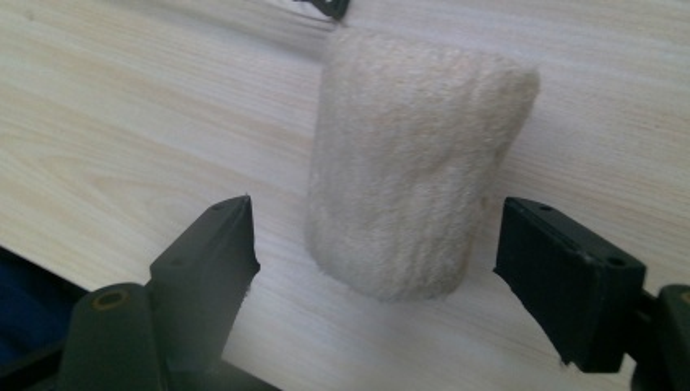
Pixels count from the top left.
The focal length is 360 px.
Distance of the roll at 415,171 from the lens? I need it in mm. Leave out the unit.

98

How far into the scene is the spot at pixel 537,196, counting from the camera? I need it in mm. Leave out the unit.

145

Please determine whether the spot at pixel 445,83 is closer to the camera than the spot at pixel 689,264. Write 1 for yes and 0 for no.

1

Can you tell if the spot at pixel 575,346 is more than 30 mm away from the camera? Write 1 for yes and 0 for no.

1

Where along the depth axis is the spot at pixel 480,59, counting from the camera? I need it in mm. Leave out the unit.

86

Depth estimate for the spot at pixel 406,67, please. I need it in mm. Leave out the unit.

89

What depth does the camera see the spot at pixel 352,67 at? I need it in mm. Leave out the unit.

96

